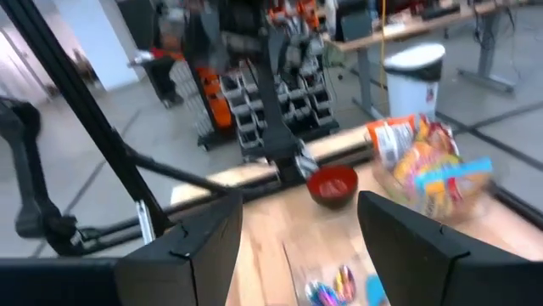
- Range to pixel 392,17 in cm? Roughly is fine. Number only.
= 240
- Compute the depth of pixel 131,143 in camera coordinates. Use cm. Roughly is fine. Number only.
= 344
- Pick the farther one: pixel 279,187 or pixel 414,20.
= pixel 414,20
- Work out how far pixel 372,16 is from the camera's viewpoint. Use cm. Roughly is fine. Number only.
= 214
- How much more distant than pixel 221,241 is pixel 198,155 in cm? Roughly is fine. Number only.
= 266
